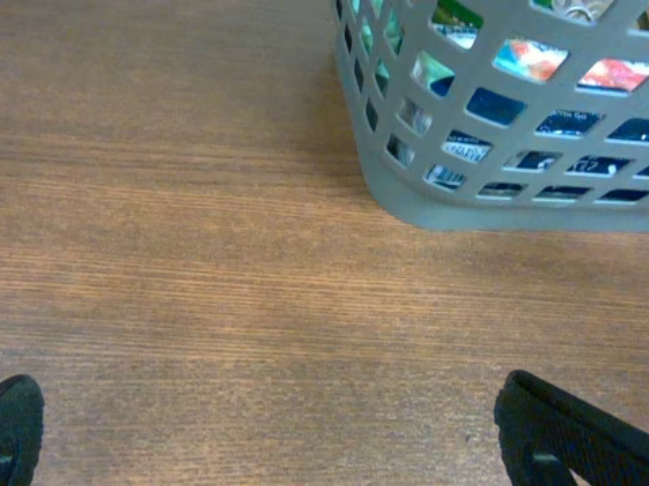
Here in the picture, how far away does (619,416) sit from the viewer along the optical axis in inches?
8.95

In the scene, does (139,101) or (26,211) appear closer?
(26,211)

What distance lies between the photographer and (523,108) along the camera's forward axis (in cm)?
17.5

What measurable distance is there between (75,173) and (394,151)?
173mm

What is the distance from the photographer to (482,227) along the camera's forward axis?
0.27m

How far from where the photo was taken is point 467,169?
0.673 feet

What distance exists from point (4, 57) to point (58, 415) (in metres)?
0.24

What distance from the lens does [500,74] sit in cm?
16.2

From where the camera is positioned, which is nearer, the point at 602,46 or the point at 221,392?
the point at 602,46

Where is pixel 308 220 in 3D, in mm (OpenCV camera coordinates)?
(-9, -13, 249)

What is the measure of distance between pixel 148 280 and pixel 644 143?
0.752 feet

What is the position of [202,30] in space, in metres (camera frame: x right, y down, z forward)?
(-0.094, -0.162, 0.326)

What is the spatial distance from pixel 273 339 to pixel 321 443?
0.163 feet

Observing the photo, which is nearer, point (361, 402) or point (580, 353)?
point (361, 402)

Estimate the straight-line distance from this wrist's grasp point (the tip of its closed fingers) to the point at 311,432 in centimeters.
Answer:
10.4

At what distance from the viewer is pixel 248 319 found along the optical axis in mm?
208

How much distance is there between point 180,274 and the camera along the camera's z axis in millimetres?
212

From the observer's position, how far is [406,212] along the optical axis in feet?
0.85

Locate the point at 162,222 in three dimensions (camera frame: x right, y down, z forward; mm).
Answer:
(-86, -11, 226)

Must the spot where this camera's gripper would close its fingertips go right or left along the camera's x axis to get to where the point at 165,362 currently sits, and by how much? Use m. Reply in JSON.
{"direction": "left", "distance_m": 0.060}

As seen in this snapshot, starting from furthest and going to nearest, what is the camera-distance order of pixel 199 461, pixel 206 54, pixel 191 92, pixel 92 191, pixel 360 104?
pixel 206 54
pixel 191 92
pixel 360 104
pixel 92 191
pixel 199 461

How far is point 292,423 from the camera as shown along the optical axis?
0.19 m

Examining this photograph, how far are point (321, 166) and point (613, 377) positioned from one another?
7.64 inches

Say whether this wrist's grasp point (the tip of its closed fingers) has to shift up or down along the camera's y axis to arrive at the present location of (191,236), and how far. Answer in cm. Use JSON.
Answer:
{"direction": "up", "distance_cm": 3.7}

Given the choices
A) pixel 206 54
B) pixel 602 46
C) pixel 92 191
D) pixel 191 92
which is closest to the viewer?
pixel 602 46

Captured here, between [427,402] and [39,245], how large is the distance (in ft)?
0.66

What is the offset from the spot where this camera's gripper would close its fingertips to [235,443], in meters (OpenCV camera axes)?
(-0.027, 0.049, 0.083)
